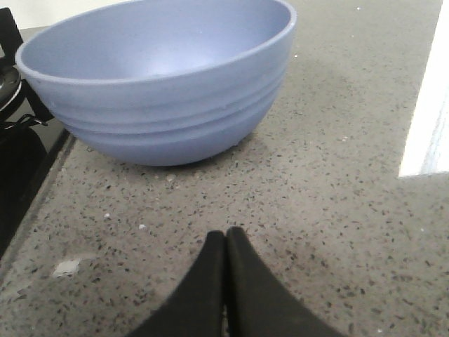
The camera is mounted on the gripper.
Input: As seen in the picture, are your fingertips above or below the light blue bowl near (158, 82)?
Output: below
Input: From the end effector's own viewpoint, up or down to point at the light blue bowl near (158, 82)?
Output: up
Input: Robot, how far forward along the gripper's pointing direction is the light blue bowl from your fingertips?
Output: 1.4 inches
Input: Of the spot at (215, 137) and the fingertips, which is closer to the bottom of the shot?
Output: the fingertips
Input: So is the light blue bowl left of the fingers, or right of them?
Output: left
